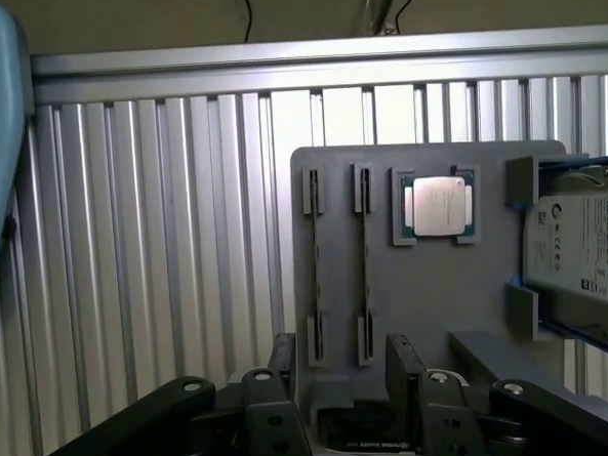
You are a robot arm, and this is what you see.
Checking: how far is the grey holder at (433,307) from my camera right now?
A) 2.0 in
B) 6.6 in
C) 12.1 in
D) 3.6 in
C
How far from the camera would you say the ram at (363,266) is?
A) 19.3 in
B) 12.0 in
B
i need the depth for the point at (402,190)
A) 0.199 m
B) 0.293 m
B
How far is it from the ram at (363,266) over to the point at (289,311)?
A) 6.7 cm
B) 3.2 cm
A
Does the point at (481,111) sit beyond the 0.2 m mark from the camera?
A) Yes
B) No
A
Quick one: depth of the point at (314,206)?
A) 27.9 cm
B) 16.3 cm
A
